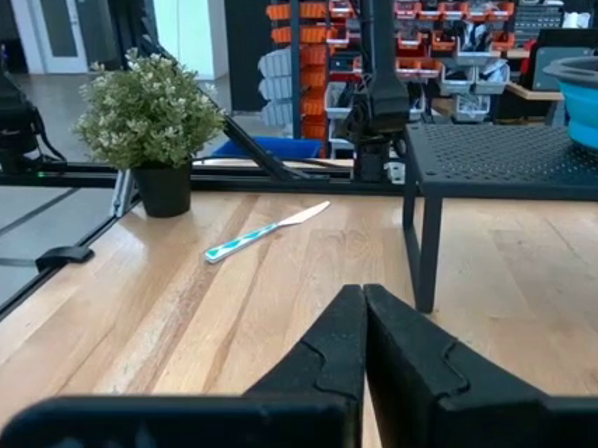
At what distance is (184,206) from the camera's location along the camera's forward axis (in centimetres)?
66.7

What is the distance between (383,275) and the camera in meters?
0.502

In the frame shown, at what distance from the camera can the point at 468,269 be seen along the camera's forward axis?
19.89 inches

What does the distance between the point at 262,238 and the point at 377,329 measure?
20.27 inches

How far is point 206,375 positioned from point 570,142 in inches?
17.34

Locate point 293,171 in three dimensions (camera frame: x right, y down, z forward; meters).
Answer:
(-0.008, -0.085, 0.733)

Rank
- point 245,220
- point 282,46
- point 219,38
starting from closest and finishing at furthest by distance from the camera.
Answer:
point 245,220, point 282,46, point 219,38

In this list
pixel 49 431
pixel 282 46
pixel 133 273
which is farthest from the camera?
pixel 282 46

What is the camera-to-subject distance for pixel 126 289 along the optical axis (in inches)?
19.28

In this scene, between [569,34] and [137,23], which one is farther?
[569,34]

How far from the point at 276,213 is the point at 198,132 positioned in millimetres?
158

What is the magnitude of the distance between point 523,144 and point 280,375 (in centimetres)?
48.7

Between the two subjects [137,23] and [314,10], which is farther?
[314,10]

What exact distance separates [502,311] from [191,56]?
4.986m

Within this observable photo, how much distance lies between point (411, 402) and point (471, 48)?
2356 mm

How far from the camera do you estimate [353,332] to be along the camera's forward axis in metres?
0.076

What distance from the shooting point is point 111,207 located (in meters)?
0.675

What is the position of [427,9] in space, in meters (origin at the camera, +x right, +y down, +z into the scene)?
(0.607, -1.010, 2.090)

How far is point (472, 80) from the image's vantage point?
83.99 inches

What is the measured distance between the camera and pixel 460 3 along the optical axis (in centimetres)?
206.8

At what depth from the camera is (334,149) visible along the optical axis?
2.439m

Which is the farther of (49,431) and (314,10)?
(314,10)

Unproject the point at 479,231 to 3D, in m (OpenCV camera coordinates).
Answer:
(0.242, 0.010, 0.594)
